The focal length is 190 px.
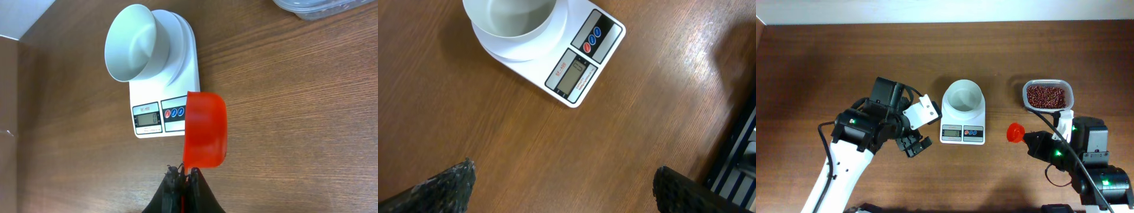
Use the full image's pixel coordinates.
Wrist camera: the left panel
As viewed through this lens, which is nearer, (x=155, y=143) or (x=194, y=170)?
(x=194, y=170)

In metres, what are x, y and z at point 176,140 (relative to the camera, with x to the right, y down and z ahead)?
(-0.019, 0.060, 0.340)

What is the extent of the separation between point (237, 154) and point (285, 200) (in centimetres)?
8.1

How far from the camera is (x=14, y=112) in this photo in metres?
0.811

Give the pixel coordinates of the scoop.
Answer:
[206, 128]

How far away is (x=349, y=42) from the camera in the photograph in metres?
0.215

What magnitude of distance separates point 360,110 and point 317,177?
88 millimetres

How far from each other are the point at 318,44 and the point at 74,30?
0.629m

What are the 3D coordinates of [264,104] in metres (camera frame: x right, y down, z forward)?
(0.105, -0.003, 0.262)

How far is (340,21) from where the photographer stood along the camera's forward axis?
22.0 centimetres

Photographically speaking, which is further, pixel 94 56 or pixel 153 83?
pixel 94 56

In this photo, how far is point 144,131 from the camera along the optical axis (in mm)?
362

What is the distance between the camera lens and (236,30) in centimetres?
29.0

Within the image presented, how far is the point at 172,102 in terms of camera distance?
323 millimetres

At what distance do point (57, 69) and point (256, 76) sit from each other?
63.8cm

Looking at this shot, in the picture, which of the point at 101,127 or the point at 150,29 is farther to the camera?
the point at 101,127

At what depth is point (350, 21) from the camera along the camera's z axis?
0.215 metres

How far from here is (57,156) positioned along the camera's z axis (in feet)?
1.923
